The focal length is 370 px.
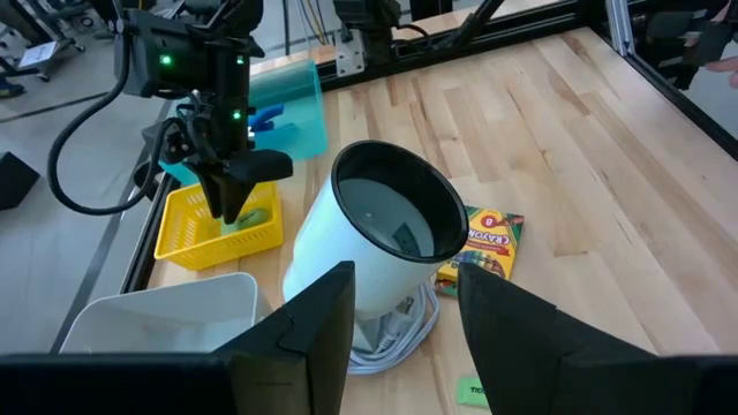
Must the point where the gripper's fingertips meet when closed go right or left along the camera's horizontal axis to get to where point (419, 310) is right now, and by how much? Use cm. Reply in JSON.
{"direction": "right", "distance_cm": 4.0}

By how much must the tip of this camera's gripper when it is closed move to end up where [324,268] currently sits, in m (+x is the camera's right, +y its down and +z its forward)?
(-0.048, 0.026, 0.188)

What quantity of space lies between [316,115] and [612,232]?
50.5 cm

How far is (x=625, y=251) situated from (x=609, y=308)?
0.074 m

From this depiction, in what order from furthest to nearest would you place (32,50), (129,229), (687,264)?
(32,50)
(129,229)
(687,264)

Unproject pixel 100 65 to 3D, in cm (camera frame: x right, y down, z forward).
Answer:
(-249.0, -134.4, 339.3)

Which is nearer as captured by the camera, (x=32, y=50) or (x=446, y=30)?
(x=446, y=30)

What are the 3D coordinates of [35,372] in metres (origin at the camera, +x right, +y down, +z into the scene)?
(-0.032, 0.016, 0.036)

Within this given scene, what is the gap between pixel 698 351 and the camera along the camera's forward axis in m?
0.337

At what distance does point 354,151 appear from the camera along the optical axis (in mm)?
296

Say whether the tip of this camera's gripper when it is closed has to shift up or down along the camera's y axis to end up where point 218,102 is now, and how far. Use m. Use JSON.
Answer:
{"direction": "up", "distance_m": 0.134}

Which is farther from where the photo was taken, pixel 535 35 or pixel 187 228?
pixel 535 35

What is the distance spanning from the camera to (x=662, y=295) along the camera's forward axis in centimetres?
37.3

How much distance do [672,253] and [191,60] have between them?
1.771 feet

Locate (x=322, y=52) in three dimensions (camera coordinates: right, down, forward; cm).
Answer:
(-10.7, -34.2, 80.1)

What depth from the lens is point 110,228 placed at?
6.444ft

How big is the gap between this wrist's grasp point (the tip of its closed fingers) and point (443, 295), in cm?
32.8

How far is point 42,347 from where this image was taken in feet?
5.116

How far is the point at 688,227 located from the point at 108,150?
296.0cm

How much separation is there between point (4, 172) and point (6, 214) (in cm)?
26.2

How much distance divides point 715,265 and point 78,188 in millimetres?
2851

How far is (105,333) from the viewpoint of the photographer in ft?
1.429

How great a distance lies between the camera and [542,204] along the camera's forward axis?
469 millimetres

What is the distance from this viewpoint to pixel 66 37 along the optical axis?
11.563 feet

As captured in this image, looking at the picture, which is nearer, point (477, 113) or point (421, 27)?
point (477, 113)

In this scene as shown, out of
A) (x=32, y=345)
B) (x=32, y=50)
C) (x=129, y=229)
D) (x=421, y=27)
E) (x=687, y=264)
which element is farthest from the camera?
(x=32, y=50)

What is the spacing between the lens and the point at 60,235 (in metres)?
2.015
